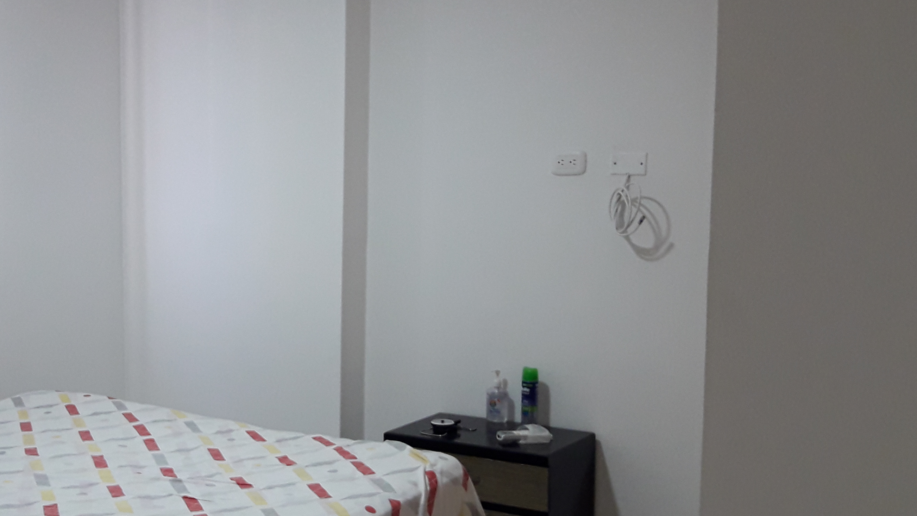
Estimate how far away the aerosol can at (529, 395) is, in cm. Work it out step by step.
Opposite edges: (530, 366), (529, 424)
True size ≈ 18.7 cm
Size in the image = √((530 − 529)² + (424 − 366)²) = 58 px
Focal length ≈ 1170 px
Distance from the camera = focal length × true size ÷ size in the image = 1170 × 18.7 ÷ 58 = 377.2 cm
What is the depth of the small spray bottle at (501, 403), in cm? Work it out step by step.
Opposite edges: (498, 369), (497, 430)
True size ≈ 20.0 cm
Size in the image = √((498 − 497)² + (430 − 369)²) = 61 px
Distance from the camera = focal length × true size ÷ size in the image = 1170 × 20.0 ÷ 61 = 383.6 cm
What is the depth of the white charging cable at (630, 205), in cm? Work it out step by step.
Opposite edges: (626, 175), (638, 227)
True size ≈ 16.4 cm
Size in the image = √((638 − 626)² + (227 − 175)²) = 53 px
Distance from the camera = focal length × true size ÷ size in the image = 1170 × 16.4 ÷ 53 = 362.0 cm
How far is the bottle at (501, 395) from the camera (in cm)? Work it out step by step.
Opposite edges: (497, 369), (497, 425)
True size ≈ 18.5 cm
Size in the image = 425 − 369 = 56 px
Distance from the camera = focal length × true size ÷ size in the image = 1170 × 18.5 ÷ 56 = 386.5 cm
